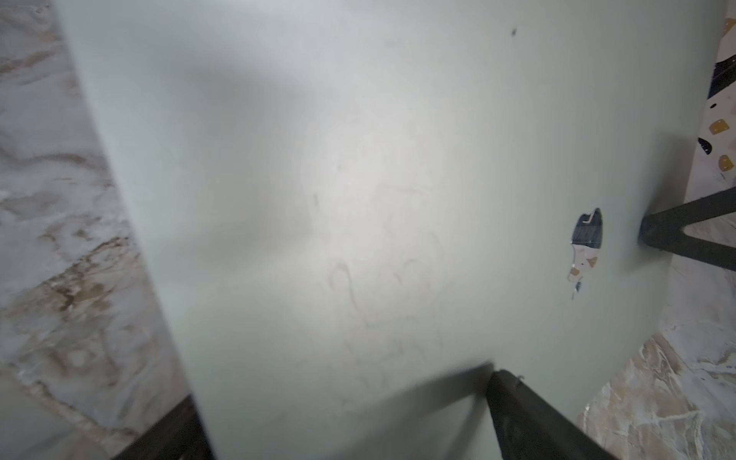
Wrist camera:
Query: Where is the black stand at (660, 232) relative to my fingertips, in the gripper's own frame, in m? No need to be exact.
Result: Right 0.16 m, up 0.03 m and forward 0.06 m.
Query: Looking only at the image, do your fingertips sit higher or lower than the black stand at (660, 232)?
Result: Lower.
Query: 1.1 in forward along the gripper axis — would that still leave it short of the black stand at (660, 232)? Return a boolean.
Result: True
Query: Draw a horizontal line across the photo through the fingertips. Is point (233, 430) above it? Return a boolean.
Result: False.
